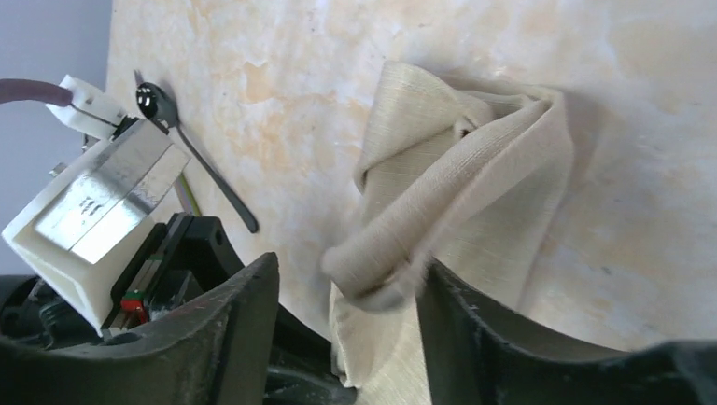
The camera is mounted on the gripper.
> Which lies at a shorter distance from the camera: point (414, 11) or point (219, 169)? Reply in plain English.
In the depth comparison of point (414, 11) and point (219, 169), the closer one is point (414, 11).
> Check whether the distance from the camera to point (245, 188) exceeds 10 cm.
Yes.
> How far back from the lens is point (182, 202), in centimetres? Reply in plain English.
The z-distance from the camera to point (182, 202) is 37.5 cm.
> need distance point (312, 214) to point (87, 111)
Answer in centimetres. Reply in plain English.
The 3D distance between point (312, 214) and point (87, 111) comes to 13.5 cm.
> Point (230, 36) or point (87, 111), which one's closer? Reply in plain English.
Of point (87, 111) and point (230, 36), the camera is closer to point (87, 111).
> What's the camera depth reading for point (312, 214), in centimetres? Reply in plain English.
The scene depth at point (312, 214) is 25.4 cm.
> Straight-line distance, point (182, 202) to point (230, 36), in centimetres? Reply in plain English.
The direct distance between point (182, 202) and point (230, 36) works out to 15.9 cm.
